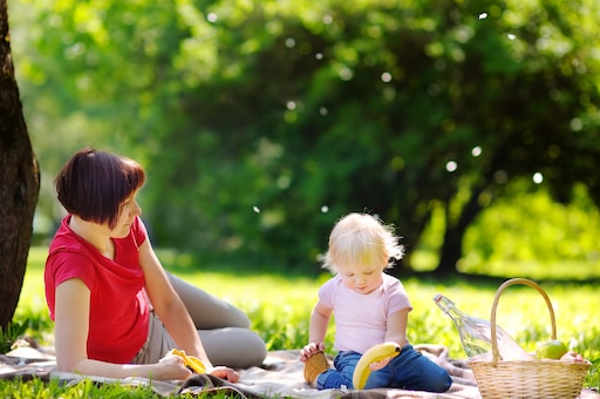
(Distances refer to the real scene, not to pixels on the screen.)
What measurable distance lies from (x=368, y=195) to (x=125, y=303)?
9.76 m

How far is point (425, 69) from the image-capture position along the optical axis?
44.0 feet

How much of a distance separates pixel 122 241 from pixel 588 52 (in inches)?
409

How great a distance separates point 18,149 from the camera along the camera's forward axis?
4.98 metres

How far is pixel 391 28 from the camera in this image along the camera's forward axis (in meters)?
13.3

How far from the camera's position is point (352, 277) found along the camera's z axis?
171 inches

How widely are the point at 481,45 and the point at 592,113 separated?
74.5 inches

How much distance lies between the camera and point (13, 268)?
16.3 ft

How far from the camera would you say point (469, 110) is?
44.7ft

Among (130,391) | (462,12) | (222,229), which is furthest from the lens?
(222,229)

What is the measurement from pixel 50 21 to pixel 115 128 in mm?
6721

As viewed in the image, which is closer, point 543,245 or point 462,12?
point 462,12

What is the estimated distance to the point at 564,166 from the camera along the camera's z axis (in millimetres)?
14131

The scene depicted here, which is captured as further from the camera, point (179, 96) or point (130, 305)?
point (179, 96)

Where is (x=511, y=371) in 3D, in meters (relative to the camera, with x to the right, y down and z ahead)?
(0.89, 0.72, 3.75)

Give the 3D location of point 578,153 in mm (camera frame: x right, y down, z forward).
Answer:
(4303, -715, 13881)

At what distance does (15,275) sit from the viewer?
4991 mm

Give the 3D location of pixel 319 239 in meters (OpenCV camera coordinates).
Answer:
(0.29, 0.61, 13.51)

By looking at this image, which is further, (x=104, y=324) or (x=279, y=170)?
(x=279, y=170)

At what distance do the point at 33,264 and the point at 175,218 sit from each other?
9994 millimetres

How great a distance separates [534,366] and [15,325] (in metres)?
3.17

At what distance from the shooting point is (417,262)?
23401 millimetres

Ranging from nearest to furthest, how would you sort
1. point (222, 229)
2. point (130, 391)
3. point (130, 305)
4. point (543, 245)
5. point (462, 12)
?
point (130, 391)
point (130, 305)
point (462, 12)
point (222, 229)
point (543, 245)
